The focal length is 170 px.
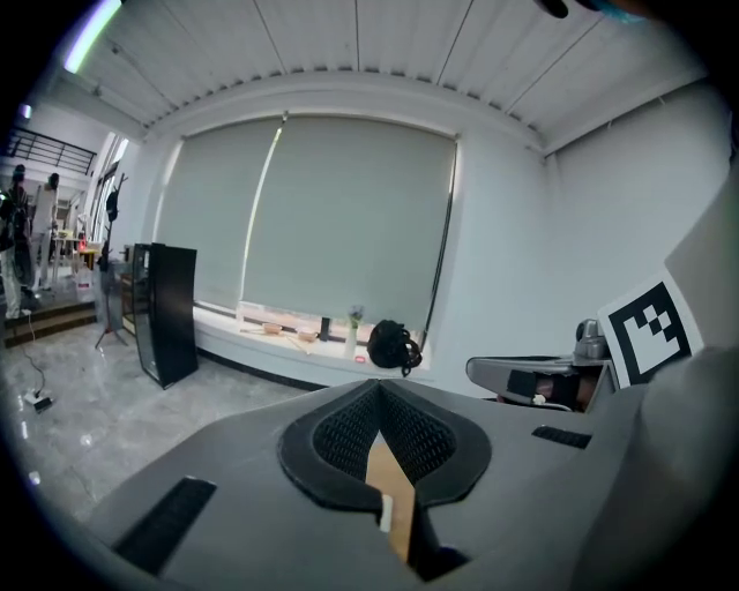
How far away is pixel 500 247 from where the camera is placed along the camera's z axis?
1.23m

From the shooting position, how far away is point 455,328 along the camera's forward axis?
4.217ft

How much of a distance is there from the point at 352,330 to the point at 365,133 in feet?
5.69

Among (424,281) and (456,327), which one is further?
(424,281)

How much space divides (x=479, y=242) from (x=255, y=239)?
1878mm

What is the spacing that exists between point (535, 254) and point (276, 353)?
2412 millimetres

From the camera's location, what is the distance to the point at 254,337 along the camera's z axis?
1.25 meters

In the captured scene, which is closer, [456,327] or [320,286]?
[456,327]

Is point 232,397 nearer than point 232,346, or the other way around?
point 232,397

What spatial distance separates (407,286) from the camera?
4.727 ft

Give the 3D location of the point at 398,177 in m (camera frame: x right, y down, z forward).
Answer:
(0.209, -0.984, 1.312)

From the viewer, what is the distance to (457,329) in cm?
128.8

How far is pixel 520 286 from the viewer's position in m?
1.27

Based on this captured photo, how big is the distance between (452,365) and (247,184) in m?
2.45

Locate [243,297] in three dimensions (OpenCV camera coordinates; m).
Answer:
(-1.213, 0.039, 1.393)

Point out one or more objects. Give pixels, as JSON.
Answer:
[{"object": "white scrap", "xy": [385, 509]}]

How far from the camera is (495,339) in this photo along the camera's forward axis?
1.32 metres

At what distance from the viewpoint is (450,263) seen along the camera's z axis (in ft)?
4.23
